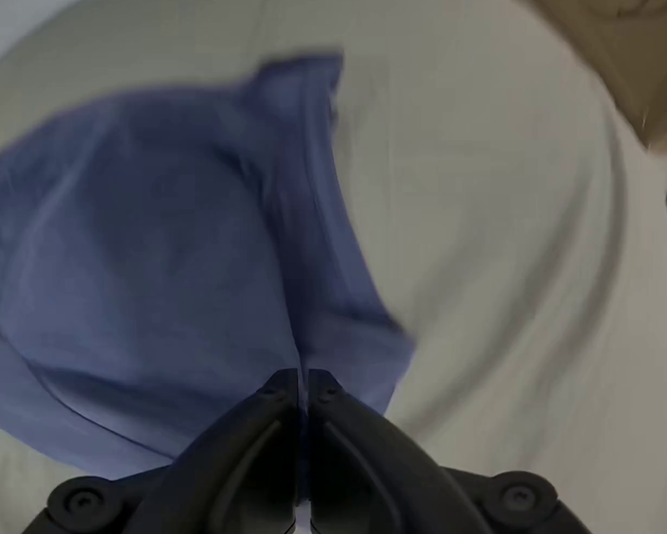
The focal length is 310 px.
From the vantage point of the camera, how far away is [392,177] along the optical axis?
0.503 feet

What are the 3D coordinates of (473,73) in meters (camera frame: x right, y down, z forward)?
(0.098, -0.127, 0.169)

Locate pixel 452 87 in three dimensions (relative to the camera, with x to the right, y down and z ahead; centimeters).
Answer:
(7.8, -11.1, 16.5)

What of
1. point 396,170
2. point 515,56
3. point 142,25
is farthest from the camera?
point 142,25

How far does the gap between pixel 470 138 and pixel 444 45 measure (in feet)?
0.281

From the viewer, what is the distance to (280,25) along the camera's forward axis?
182 mm

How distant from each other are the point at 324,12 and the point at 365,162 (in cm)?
14.6

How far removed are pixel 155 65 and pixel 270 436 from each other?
25.7 centimetres

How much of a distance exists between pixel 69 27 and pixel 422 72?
17.60 inches

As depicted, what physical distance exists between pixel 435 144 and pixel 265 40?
0.143 meters

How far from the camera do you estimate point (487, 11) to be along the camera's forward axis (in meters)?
0.189

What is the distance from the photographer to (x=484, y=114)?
6.32 inches

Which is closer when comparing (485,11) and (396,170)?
(396,170)

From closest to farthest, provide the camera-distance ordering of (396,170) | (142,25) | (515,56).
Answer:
(396,170)
(515,56)
(142,25)

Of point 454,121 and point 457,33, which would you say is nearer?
point 454,121

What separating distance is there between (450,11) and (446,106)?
0.122 m

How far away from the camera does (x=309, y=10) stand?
0.187 metres

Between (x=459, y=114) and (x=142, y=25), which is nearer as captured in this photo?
(x=459, y=114)

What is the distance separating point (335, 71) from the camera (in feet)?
0.554

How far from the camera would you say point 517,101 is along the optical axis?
16.4 centimetres

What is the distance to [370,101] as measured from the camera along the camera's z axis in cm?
16.3

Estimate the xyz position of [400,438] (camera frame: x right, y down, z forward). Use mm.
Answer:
(18, 43, 70)

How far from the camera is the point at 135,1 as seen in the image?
0.696 feet
